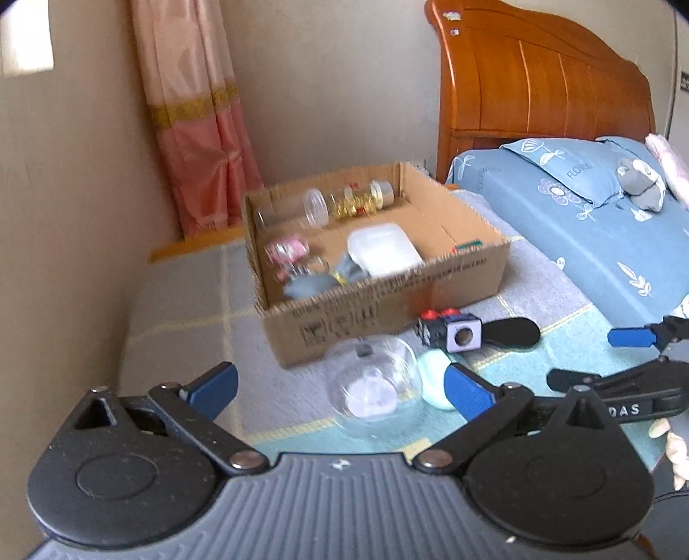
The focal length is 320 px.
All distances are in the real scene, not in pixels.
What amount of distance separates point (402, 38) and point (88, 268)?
1136 mm

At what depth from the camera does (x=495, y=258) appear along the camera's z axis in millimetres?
292

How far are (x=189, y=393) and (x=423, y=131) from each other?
126.6cm

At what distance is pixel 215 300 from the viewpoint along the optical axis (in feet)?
1.19

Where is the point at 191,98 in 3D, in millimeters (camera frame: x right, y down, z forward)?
(-329, -420, 559)

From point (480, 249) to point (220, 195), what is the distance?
0.66 metres

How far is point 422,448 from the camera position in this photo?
22.7 centimetres

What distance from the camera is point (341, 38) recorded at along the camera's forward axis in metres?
0.82

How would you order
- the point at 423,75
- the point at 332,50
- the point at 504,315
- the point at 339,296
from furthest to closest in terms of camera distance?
the point at 423,75, the point at 332,50, the point at 504,315, the point at 339,296

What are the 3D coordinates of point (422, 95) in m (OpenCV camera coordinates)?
(0.304, -0.722, 1.015)

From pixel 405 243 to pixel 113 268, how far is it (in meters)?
0.43

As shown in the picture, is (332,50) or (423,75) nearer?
(332,50)

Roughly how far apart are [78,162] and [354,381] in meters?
0.47

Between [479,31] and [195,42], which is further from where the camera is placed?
[479,31]

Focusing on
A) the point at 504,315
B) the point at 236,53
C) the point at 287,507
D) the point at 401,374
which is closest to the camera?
the point at 287,507

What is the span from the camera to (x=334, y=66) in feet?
2.90

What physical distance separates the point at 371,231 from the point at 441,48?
928mm

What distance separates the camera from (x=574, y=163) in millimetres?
773

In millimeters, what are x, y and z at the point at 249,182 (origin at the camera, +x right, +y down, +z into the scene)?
(-262, -303, 854)

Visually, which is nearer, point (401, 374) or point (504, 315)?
point (401, 374)

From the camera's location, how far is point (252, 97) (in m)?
0.88

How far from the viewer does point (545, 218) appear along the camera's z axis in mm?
675

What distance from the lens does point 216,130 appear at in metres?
0.65
